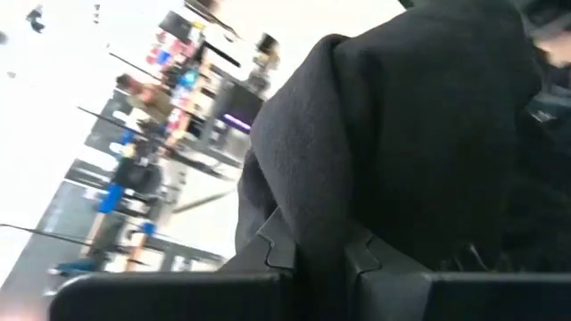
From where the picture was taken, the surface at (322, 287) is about 7.3 cm away.
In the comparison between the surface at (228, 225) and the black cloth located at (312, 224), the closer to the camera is the black cloth located at (312, 224).
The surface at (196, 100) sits 339.3 cm from the camera.
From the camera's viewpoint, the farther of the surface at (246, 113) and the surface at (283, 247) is the surface at (246, 113).
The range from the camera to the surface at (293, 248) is 6.6 cm.
